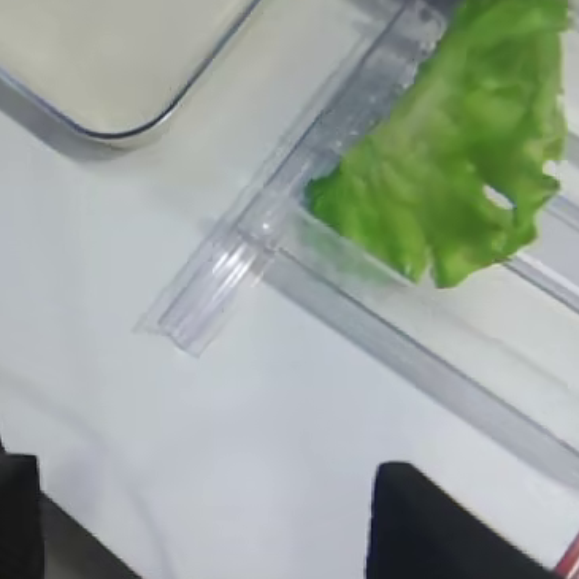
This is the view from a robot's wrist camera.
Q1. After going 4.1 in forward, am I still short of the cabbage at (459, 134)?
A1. Yes

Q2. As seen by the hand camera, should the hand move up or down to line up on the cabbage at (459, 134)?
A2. Up

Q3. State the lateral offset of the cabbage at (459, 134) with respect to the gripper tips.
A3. 3.0 in right

